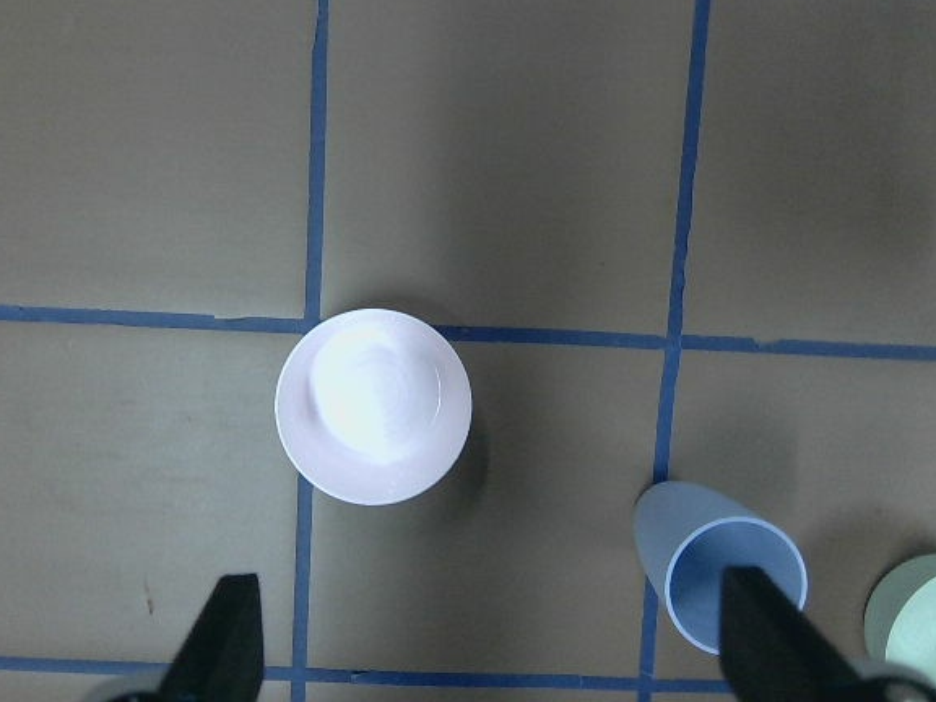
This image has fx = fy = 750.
* **the cup near x=691, y=530 horizontal offset from tool tip (mm; count right as positive):** +133
* **the cup near x=691, y=530 distance from viewpoint (mm):** 415
